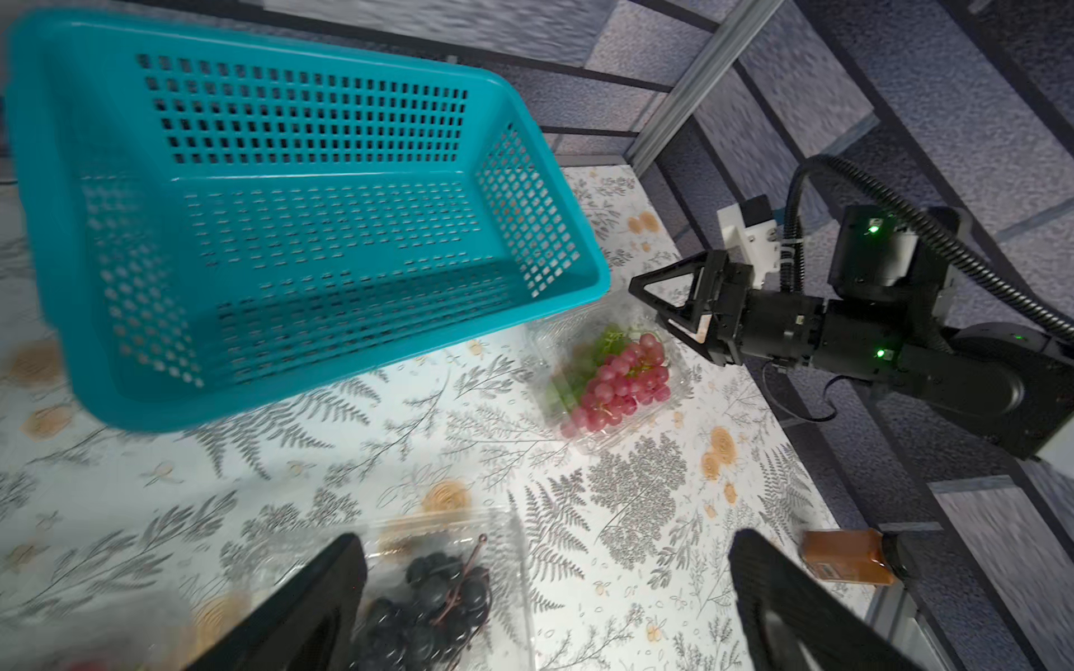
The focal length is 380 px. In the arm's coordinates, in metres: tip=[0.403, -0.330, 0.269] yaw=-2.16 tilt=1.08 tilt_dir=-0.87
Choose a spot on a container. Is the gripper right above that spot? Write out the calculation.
Container: at (564, 334)
Where the gripper would land: (394, 567)
Offset right in the image ≈ 0.150 m
Offset up in the image ≈ 0.224 m
Image right, in the arm's axes = (cos(yaw), sin(yaw)) = (cos(-2.16), sin(-2.16)) = (-0.556, -0.831)
Image up, in the arm's axes = (-sin(yaw), cos(yaw)) = (0.831, -0.556)
Move = offset right × image right + offset up × image up = 0.150 × (-0.556, -0.831) + 0.224 × (0.831, -0.556) = (0.103, -0.249) m
New position = tip + move = (0.403, -0.330) + (0.103, -0.249) = (0.506, -0.579) m
Distance to move = √(0.103² + (-0.249)²) = 0.269 m
Lined up (within 0.02 m)? 0.269 ≥ 0.02, so no
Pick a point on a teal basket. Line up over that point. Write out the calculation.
Teal basket: at (300, 213)
Where the gripper would land: (394, 567)
Offset right in the image ≈ -0.137 m
Offset up in the image ≈ 0.267 m
Image right, in the arm's axes = (cos(yaw), sin(yaw)) = (cos(-2.16), sin(-2.16)) = (-0.556, -0.831)
Image up, in the arm's axes = (-sin(yaw), cos(yaw)) = (0.831, -0.556)
Move = offset right × image right + offset up × image up = -0.137 × (-0.556, -0.831) + 0.267 × (0.831, -0.556) = (0.298, -0.035) m
New position = tip + move = (0.403, -0.330) + (0.298, -0.035) = (0.701, -0.365) m
Distance to move = √(0.298² + (-0.035)²) = 0.300 m
Lined up already (within 0.02 m)? 0.300 ≥ 0.02, so no
